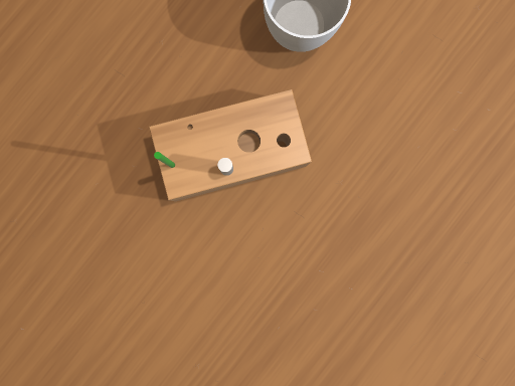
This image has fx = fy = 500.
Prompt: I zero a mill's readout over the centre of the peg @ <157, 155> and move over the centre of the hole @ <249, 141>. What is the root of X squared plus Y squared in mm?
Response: 60

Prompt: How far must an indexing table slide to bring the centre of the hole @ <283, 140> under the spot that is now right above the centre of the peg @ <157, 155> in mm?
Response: 85

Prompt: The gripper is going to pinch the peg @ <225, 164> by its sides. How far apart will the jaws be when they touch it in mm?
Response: 10

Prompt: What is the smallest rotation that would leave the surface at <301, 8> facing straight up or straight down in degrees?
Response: 0

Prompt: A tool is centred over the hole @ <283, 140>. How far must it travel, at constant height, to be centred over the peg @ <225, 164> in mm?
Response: 47

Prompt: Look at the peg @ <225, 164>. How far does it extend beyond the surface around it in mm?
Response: 31

